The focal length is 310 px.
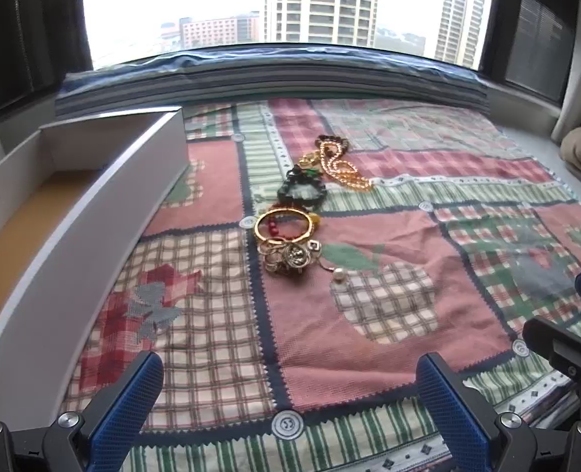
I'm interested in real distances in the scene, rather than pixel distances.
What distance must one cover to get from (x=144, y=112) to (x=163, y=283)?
0.889 feet

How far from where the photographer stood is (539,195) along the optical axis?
47.6 centimetres

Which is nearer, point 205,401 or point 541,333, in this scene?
point 541,333

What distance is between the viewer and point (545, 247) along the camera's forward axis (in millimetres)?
361

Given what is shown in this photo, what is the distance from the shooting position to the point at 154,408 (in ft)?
0.637

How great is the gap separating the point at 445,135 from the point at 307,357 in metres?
0.607

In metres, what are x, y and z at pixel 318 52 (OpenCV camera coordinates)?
(0.070, -0.462, 0.675)

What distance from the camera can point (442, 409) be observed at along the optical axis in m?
0.081

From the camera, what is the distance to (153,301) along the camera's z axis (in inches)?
10.97

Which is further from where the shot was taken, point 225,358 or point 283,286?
point 283,286

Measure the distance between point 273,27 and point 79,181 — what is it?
2.100 ft

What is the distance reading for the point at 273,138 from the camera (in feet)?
1.782

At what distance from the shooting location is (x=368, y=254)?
1.107ft

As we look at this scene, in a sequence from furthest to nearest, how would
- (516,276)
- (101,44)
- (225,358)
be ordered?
(101,44) > (516,276) > (225,358)

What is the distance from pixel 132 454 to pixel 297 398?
0.138 meters

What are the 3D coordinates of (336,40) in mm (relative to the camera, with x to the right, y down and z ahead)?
(132, -570, 760)

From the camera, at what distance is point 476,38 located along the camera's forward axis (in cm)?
77.3

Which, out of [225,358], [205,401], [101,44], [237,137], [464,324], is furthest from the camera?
[101,44]

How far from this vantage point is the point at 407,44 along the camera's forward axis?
780mm

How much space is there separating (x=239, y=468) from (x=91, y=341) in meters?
0.184

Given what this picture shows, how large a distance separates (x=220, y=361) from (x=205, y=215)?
0.198m

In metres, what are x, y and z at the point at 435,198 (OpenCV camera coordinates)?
(0.217, -0.061, 0.426)

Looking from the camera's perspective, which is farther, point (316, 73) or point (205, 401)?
point (316, 73)
